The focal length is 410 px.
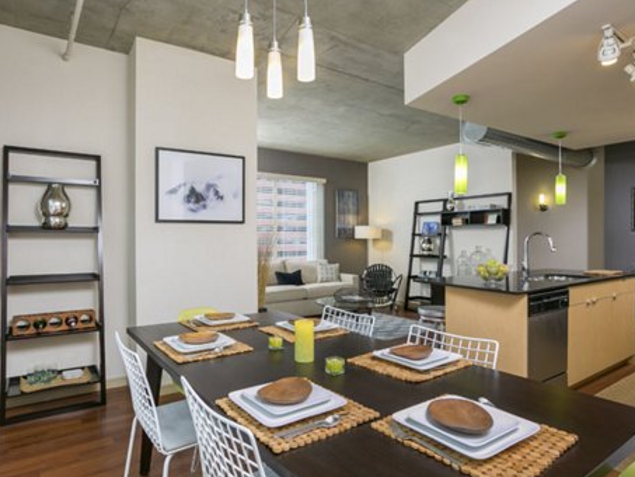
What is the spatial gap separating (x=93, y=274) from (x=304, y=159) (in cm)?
479

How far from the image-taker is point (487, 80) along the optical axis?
292 centimetres

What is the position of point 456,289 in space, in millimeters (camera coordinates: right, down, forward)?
(1121, 416, 3342)

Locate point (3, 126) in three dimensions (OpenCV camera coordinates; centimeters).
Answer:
(-228, -81, 293)

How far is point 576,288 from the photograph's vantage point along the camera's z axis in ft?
10.9

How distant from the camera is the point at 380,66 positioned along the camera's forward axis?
3.70 metres

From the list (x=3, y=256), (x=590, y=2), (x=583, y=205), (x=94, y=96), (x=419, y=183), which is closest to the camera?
(x=590, y=2)

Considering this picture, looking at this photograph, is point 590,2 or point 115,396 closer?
point 590,2

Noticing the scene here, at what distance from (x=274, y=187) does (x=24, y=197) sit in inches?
174

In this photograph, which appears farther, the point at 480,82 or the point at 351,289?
the point at 351,289

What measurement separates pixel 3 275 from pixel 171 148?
4.88ft

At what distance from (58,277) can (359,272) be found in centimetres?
587

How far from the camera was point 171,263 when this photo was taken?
10.8 feet

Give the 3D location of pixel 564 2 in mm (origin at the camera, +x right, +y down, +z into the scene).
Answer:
(1208, -1157, 2063)

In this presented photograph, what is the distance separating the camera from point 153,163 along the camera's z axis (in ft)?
10.5

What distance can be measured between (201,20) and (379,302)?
4.29 meters

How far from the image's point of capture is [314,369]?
155 centimetres

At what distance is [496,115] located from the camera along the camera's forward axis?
371 cm

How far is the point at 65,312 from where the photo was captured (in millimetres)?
3110

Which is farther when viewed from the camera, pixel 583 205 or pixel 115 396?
pixel 583 205

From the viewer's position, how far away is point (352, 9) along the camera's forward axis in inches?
110

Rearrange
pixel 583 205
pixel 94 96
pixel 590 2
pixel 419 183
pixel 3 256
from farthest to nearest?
pixel 419 183 → pixel 583 205 → pixel 94 96 → pixel 3 256 → pixel 590 2

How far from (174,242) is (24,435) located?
1.61 m
